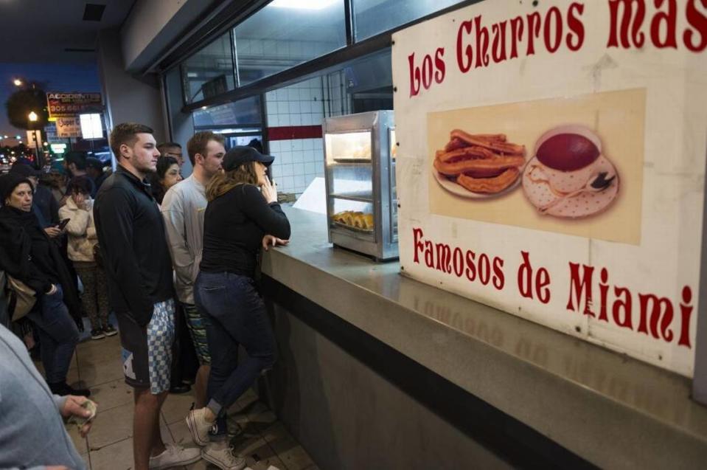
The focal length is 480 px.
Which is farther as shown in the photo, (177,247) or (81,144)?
(81,144)

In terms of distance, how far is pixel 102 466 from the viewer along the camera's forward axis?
3.00 meters

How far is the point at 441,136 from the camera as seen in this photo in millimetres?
1737

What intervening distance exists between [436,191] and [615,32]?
0.80 meters

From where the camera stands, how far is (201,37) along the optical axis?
5246mm

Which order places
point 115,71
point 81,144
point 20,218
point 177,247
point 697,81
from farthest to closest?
point 81,144
point 115,71
point 20,218
point 177,247
point 697,81

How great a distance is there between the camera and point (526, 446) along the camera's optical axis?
1.53 metres

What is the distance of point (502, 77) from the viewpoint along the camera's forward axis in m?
1.46

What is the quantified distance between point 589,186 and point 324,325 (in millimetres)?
1721

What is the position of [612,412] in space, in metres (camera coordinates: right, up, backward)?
(0.57, -0.39, -1.06)

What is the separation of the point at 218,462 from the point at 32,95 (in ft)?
78.1

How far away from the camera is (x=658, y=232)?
1.13 m

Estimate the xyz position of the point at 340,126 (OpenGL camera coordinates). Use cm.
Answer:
(-7, 56, -249)

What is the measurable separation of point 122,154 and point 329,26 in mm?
1823

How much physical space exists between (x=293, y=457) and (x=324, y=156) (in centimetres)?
188

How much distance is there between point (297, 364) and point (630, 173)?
232 centimetres

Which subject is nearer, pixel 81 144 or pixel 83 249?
pixel 83 249

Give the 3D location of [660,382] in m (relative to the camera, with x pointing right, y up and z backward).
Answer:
(0.71, -0.34, -1.11)

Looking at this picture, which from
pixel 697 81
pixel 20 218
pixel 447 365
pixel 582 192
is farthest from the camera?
pixel 20 218

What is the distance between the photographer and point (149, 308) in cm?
255

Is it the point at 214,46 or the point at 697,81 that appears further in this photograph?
the point at 214,46

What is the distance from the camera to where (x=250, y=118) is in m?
6.59

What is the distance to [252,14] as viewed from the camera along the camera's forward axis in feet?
13.9
